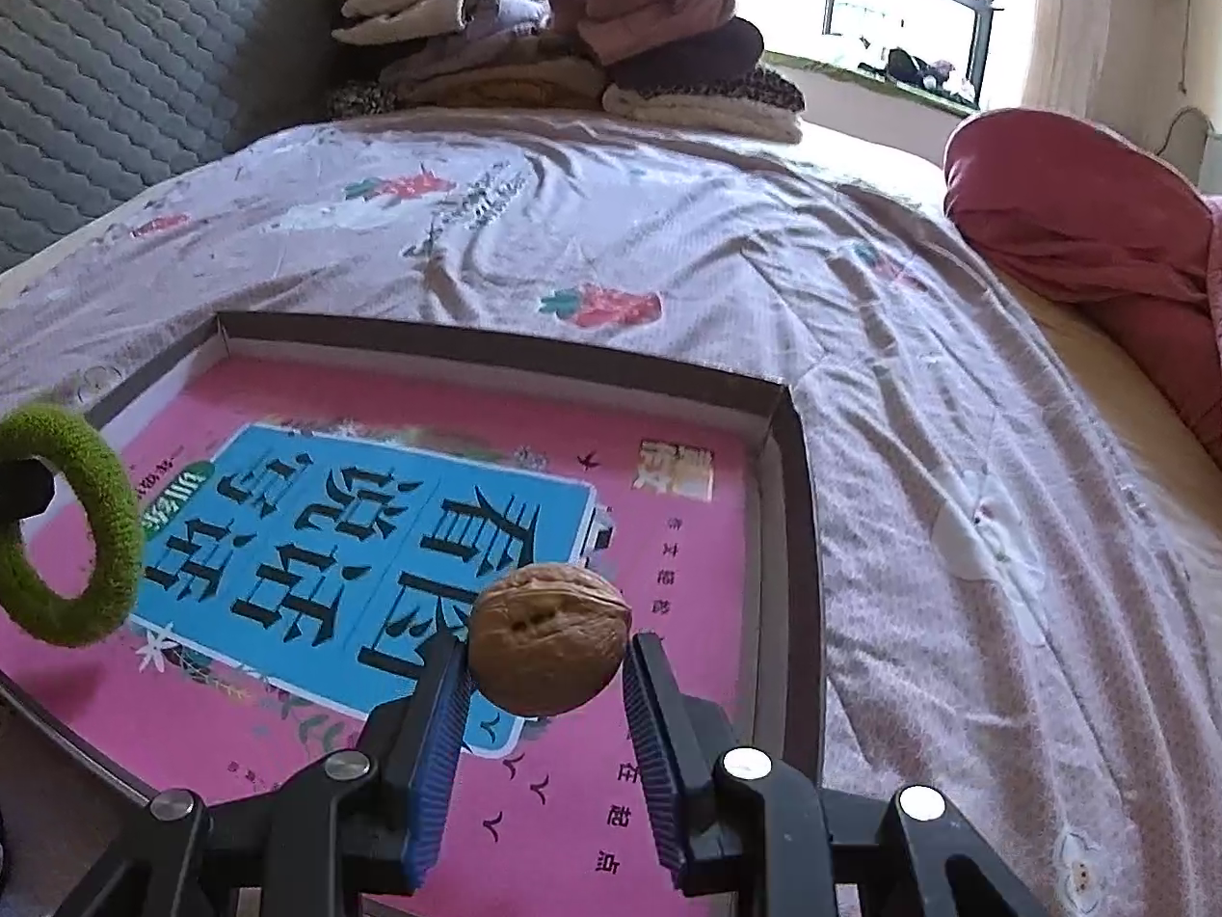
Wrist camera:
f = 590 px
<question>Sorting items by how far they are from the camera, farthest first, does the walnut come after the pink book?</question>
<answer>Yes.</answer>
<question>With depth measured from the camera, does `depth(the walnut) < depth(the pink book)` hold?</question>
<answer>Yes.</answer>
